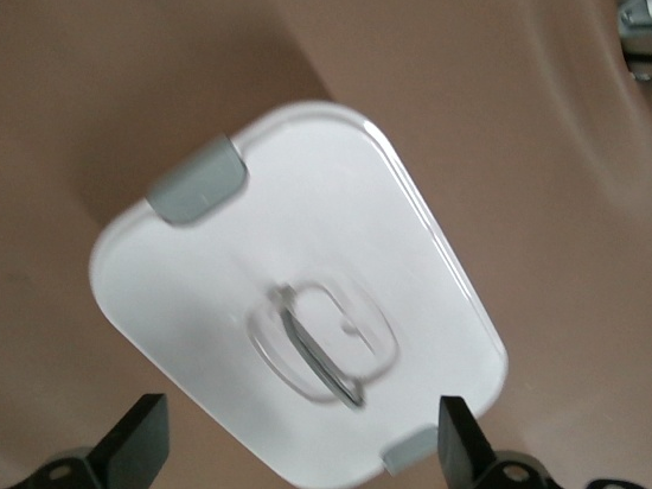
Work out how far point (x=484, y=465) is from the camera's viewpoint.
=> 4.5 in
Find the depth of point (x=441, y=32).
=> 16.7 in
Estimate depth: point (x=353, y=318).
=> 14.0 in
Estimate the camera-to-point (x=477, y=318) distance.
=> 14.4 in
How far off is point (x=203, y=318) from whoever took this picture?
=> 13.3 in
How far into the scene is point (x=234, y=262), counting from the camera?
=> 12.7 in
